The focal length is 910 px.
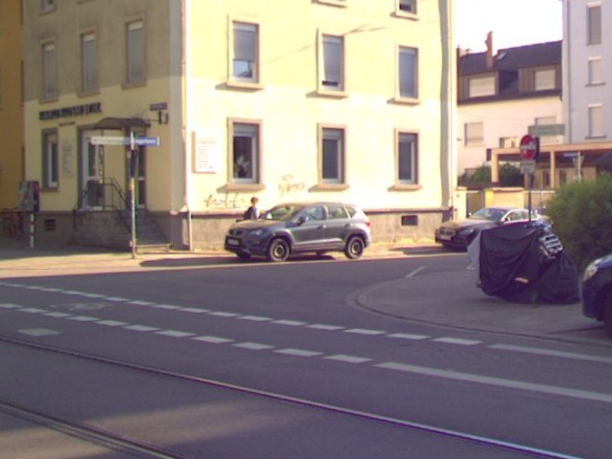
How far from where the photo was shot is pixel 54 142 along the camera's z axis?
32028 mm

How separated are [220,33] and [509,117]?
30.5 metres

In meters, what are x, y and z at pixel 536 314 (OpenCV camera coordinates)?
(3.01, 1.08, 11.59)

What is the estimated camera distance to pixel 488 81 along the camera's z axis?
55338 millimetres

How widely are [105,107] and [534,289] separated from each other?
766 inches

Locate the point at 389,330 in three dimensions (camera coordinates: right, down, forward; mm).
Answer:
(1033, 1181, 11003)

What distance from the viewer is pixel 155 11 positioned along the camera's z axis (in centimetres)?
2691

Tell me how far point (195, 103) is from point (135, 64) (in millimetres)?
2539

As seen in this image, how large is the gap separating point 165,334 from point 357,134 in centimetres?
2041

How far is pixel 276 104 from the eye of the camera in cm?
2858

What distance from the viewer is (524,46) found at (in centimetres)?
5984

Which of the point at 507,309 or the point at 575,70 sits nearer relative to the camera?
the point at 507,309

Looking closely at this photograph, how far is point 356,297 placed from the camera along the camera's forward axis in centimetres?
1564

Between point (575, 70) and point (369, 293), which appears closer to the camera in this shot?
point (369, 293)

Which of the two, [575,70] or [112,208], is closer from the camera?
[112,208]

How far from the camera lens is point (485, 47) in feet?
202

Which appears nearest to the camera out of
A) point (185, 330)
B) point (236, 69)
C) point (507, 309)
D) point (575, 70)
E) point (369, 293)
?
point (185, 330)

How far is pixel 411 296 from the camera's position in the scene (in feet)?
48.7

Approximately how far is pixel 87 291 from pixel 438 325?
7.61m

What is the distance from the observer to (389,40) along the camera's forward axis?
31254mm

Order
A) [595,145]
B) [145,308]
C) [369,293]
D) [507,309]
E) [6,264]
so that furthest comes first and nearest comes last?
1. [595,145]
2. [6,264]
3. [369,293]
4. [145,308]
5. [507,309]

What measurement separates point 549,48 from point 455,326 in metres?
50.1

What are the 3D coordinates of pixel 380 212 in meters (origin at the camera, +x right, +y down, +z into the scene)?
(2.59, -0.56, 31.07)
